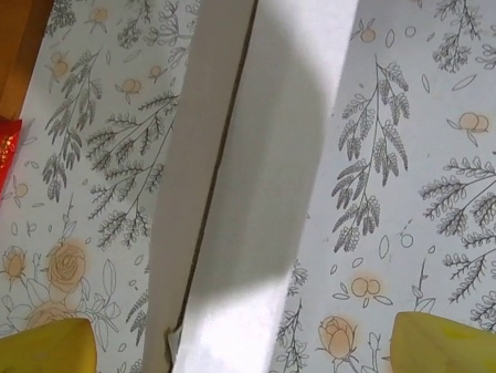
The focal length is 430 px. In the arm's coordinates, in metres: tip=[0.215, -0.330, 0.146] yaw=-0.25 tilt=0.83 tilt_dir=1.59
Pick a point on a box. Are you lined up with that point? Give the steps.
Box: pixel (264, 157)
Where the gripper would land if it went straight down: (317, 334)
Error right in the picture ~ 0.010 m (measured parallel to the ground, though from here the point appears left of the landing spot)
Error up in the picture ~ 0.034 m
Picture right, in the arm's axes = (cos(yaw), sin(yaw)) = (cos(-0.25), sin(-0.25)) = (0.969, -0.247)
Picture up, in the arm's axes = (-sin(yaw), cos(yaw)) = (0.247, 0.969)
Move = error right * picture right + error up * picture up = 0.010 * (0.969, -0.247) + 0.034 * (0.247, 0.969) = (0.018, 0.030) m
Target = tip + move = (0.215, -0.330) + (0.018, 0.030) = (0.233, -0.300) m
Distance to move = sqrt(0.018**2 + 0.030**2) = 0.035 m
Lined up (within 0.02 m)? 0.035 >= 0.02, so no
